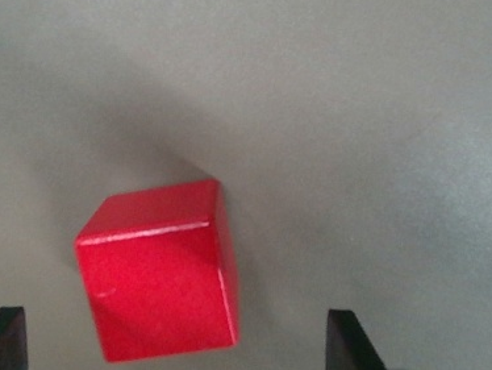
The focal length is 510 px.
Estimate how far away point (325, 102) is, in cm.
20.6
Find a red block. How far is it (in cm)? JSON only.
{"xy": [161, 273], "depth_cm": 17.1}
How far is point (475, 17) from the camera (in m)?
0.195
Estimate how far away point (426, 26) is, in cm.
19.7
